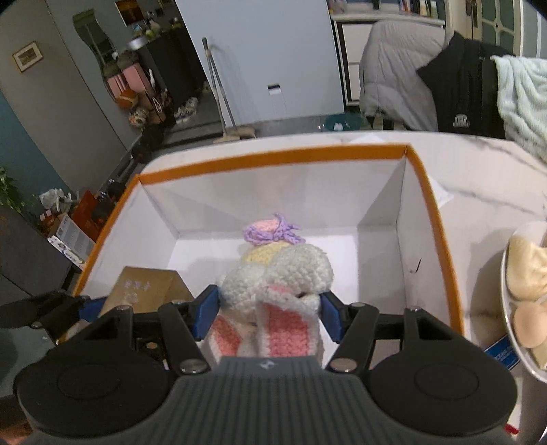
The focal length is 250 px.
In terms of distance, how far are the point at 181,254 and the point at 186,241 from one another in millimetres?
21

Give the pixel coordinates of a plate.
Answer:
(509,308)

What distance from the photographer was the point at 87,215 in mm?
1551

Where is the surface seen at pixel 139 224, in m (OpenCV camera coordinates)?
(-0.154, -0.008, 0.275)

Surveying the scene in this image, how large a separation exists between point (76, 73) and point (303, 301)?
2.659 metres

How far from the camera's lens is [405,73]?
1.837ft

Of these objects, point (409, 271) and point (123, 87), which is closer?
point (409, 271)

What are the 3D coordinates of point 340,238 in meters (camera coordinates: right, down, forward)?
(0.079, 0.008, 0.282)

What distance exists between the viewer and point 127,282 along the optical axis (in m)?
0.180

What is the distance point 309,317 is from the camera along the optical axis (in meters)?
0.110

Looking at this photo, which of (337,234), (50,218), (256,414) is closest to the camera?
(256,414)

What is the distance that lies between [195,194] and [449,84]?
26.65 inches

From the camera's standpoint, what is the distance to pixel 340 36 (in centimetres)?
123.3

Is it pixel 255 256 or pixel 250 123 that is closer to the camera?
pixel 255 256

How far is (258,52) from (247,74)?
184mm

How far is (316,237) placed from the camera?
29.1 cm

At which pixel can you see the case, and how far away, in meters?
[147,288], 0.175 meters

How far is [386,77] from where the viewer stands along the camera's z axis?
606mm

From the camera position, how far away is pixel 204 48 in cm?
128.5
